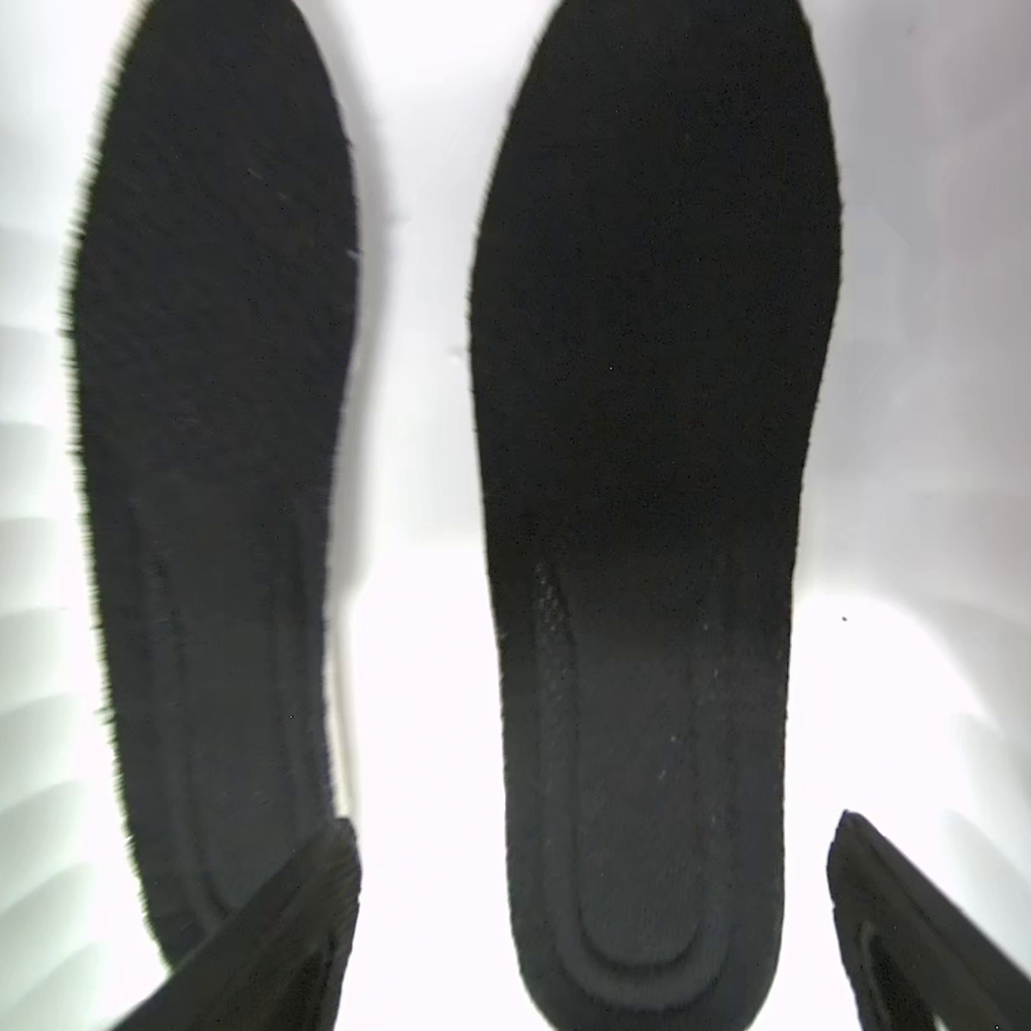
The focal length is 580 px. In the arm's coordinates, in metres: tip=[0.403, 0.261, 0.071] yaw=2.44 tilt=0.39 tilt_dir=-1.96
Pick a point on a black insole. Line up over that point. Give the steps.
Black insole: pixel (216, 259)
Going straight down, the gripper lands at: (610, 741)
Error right in the image ≈ -0.087 m
Error up in the image ≈ 0.100 m
Image right, in the arm's axes = (cos(yaw), sin(yaw)) = (cos(2.44), sin(2.44)) = (-0.764, 0.645)
Image up, in the arm's axes = (-sin(yaw), cos(yaw)) = (-0.645, -0.764)
Move = error right × image right + error up × image up = -0.087 × (-0.764, 0.645) + 0.100 × (-0.645, -0.764) = (0.002, -0.133) m
New position = tip + move = (0.403, 0.261) + (0.002, -0.133) = (0.405, 0.128) m
Length of the move = √(0.002² + (-0.133)²) = 0.133 m
Lined up to begin with (within 0.02 m)? 0.133 ≥ 0.02, so no
